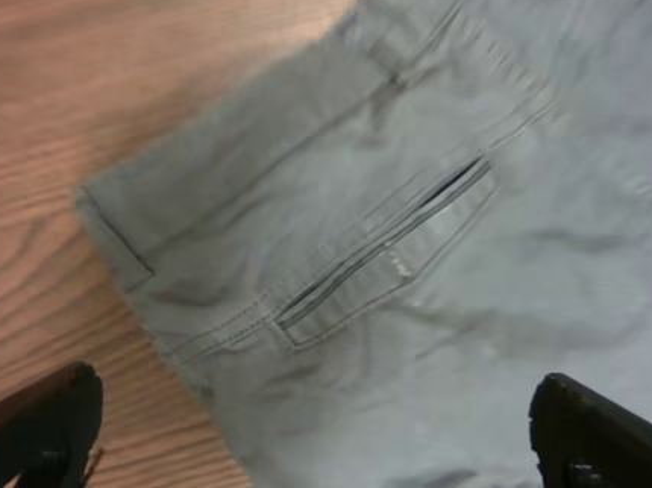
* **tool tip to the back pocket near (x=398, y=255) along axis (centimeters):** 15.5
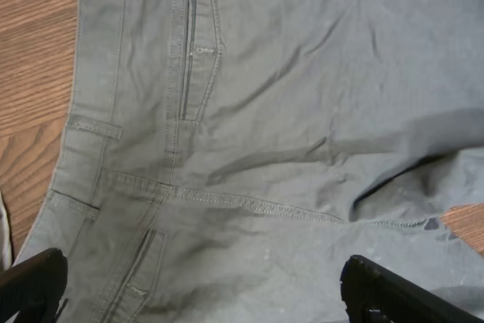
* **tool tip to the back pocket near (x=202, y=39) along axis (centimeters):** 23.2
